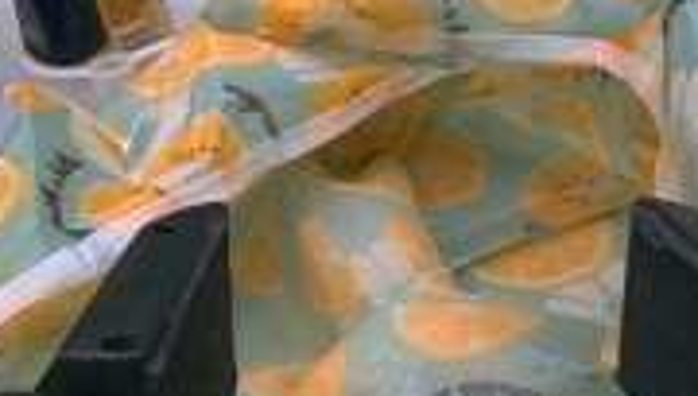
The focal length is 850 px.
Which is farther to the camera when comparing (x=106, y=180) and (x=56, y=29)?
(x=56, y=29)

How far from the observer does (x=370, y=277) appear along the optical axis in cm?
20.6

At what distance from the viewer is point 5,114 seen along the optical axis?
361mm

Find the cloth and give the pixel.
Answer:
(544,246)

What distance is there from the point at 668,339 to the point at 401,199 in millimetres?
150

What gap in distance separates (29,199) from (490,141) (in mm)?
155

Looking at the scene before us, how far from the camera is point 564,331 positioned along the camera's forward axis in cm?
17.4

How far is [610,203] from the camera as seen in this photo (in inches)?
10.35

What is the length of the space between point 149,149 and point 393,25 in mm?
71

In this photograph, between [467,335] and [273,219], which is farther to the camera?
[273,219]

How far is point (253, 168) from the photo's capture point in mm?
201

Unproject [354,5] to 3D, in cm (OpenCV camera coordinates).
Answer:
(0.2, -5.0, 22.0)

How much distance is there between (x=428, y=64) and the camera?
0.752 ft

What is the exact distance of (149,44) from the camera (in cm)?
32.4

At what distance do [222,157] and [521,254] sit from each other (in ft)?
0.342

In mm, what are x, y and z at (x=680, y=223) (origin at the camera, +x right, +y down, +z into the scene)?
(36, 3, 91)

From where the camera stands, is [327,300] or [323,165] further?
[323,165]

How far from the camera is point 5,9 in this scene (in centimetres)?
45.7
